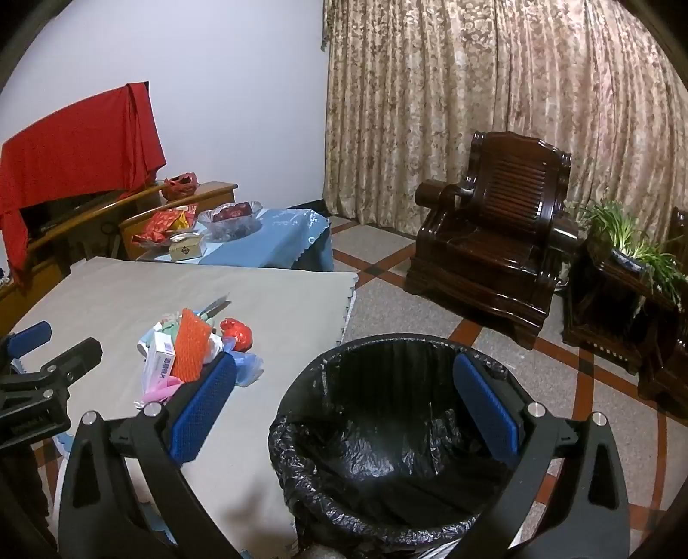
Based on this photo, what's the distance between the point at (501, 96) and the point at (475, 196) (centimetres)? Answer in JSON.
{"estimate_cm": 78.6}

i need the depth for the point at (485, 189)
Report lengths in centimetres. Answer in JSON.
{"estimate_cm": 147.4}

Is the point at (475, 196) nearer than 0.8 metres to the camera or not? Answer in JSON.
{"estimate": false}

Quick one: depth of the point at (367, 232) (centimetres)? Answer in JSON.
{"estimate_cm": 234.5}

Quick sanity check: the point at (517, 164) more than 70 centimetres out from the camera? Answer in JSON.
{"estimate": true}

